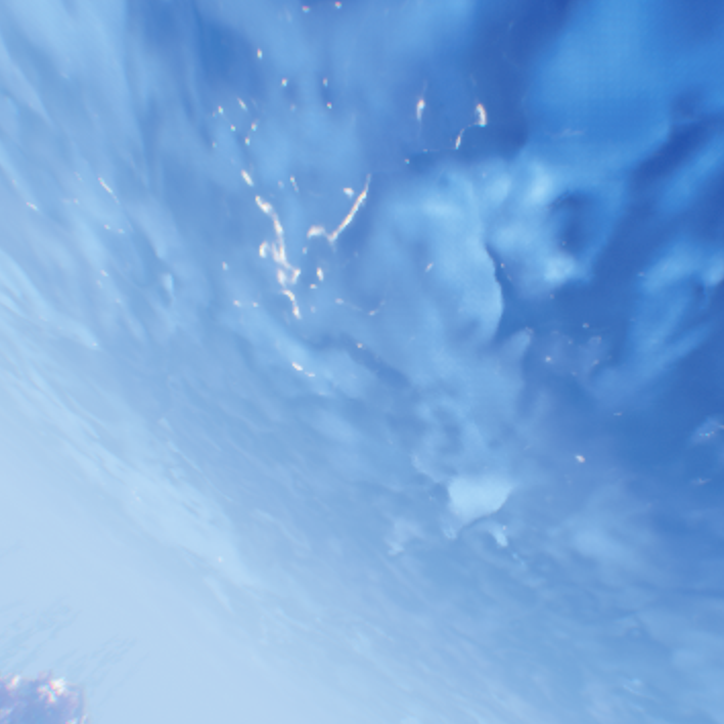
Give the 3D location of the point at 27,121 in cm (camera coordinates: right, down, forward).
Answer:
(-778, -563, 1748)

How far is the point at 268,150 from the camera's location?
40.7 ft

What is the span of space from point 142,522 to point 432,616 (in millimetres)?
24493

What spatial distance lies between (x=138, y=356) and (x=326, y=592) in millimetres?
12404

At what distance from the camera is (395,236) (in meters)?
11.6

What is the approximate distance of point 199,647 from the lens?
213ft

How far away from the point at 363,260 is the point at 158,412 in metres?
15.6

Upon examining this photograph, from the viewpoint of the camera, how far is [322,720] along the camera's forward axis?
51.1 m

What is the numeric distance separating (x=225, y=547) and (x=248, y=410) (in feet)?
49.3

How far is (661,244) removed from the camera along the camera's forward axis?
27.5 ft

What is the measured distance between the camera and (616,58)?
7.44m

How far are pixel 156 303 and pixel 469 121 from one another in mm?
12686

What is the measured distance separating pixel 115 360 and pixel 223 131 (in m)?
14.1

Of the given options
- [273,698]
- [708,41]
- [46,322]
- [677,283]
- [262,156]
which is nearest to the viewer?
[708,41]

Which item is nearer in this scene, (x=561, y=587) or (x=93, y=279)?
(x=561, y=587)

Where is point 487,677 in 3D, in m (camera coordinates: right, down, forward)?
(4.62, 11.57, 22.66)

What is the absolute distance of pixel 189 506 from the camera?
105 feet

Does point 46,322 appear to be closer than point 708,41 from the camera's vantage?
No

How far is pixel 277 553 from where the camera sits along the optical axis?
1117 inches

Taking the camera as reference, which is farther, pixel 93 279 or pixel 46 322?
pixel 46 322

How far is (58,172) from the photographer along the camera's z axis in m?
18.2

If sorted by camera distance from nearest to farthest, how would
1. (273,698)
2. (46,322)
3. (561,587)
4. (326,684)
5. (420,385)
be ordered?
1. (420,385)
2. (561,587)
3. (46,322)
4. (326,684)
5. (273,698)

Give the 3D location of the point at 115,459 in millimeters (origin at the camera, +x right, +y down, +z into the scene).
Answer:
(-12006, 5026, 34556)
